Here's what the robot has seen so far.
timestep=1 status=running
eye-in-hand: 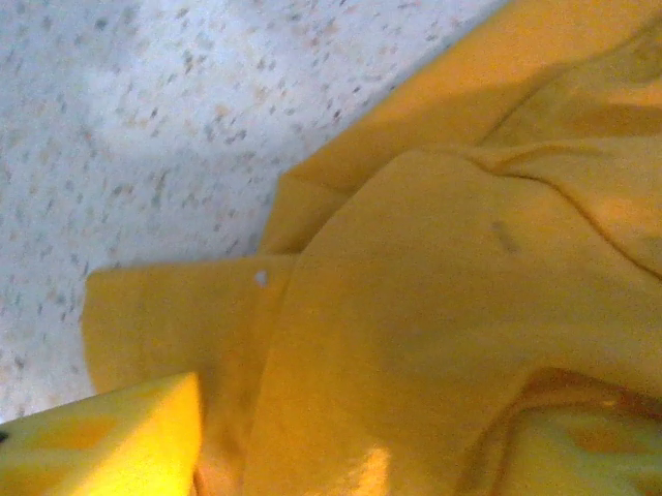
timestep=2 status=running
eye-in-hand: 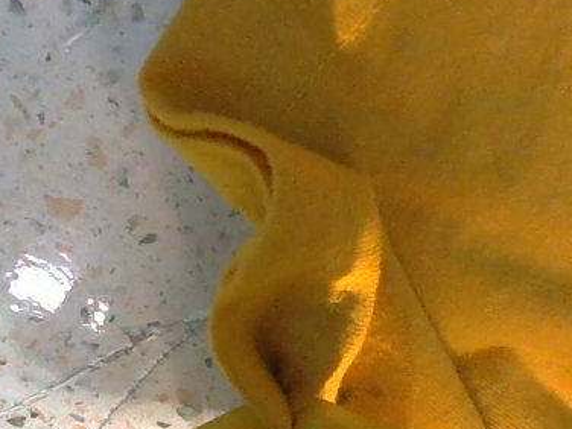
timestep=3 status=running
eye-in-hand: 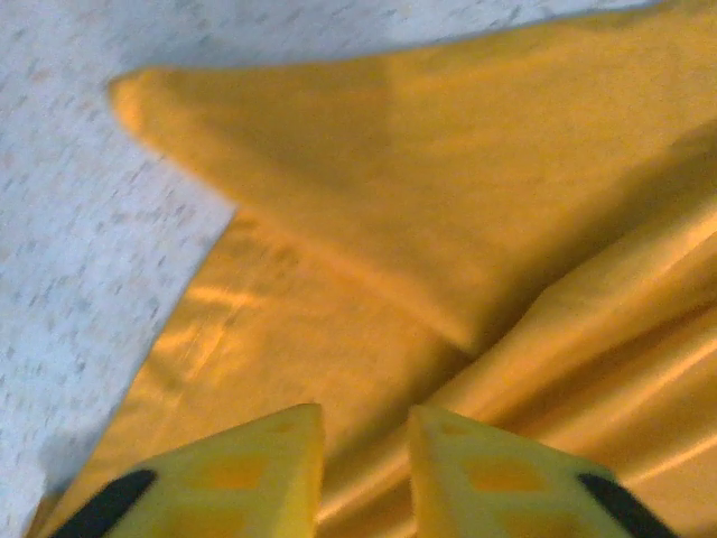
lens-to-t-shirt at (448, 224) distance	16.1 centimetres
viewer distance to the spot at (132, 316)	17.0 centimetres
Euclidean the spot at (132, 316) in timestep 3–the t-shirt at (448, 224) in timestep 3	12.7 centimetres
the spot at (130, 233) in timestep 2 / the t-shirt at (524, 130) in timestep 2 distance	6.0 centimetres
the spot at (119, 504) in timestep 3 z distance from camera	5.6 centimetres
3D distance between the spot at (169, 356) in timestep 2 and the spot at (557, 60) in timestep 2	7.4 centimetres
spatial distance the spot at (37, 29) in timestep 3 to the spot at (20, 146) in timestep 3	4.2 centimetres
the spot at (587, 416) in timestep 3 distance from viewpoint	16.9 centimetres
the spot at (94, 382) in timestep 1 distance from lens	10.8 centimetres
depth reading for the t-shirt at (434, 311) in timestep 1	8.1 centimetres
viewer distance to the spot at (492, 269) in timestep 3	16.3 centimetres
